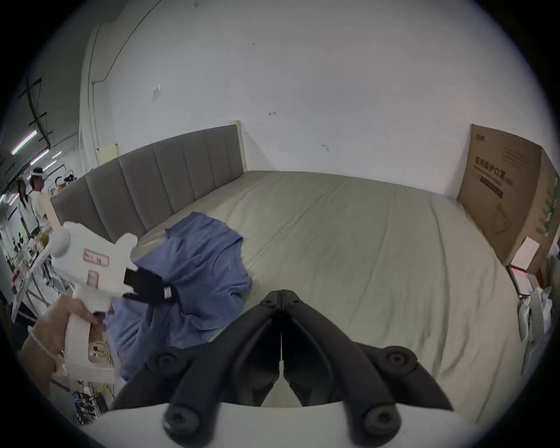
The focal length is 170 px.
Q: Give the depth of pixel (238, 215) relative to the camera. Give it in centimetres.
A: Around 61.3cm.
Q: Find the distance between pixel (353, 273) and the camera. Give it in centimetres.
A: 34.9cm from the camera.
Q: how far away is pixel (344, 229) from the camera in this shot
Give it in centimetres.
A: That's 49.1cm.
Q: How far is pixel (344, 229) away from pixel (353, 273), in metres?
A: It's about 0.175m.
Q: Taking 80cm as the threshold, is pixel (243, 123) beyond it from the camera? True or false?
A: true
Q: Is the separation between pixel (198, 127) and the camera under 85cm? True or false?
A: false
